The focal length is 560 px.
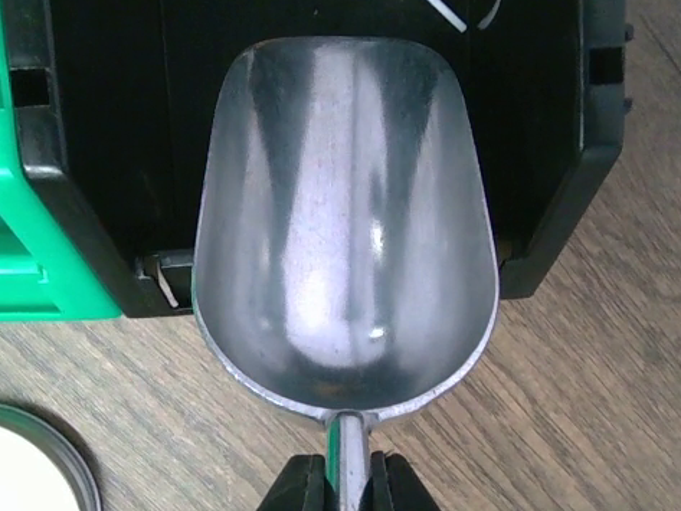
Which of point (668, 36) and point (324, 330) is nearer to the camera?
point (324, 330)

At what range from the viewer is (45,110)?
109 mm

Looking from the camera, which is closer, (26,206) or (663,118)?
(26,206)

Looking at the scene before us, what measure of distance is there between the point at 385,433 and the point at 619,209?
0.114m

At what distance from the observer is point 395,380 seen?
0.105m

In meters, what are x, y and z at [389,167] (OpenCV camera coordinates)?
(0.011, -0.020, 0.128)

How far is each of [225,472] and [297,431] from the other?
3.1 cm

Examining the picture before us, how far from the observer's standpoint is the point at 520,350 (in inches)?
7.81

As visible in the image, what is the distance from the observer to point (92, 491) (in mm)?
200

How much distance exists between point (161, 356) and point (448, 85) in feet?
0.431

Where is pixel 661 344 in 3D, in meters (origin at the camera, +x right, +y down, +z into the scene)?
(0.115, 0.032, 0.199)

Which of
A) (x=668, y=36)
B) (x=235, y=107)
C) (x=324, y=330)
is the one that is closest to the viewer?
(x=324, y=330)

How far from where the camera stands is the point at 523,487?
20.4cm

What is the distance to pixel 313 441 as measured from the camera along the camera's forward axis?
0.202 m

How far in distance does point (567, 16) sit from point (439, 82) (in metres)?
0.033

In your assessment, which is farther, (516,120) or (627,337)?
(627,337)

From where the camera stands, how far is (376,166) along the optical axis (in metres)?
0.128

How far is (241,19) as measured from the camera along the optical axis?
182 millimetres

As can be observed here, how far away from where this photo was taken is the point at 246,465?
0.663ft

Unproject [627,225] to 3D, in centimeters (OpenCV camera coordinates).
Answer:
(9.9, -1.0, 19.4)

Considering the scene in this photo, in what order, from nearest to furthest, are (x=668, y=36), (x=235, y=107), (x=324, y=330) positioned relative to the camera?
(x=324, y=330) → (x=235, y=107) → (x=668, y=36)

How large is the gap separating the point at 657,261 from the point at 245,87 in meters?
0.152

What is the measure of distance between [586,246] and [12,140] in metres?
0.173
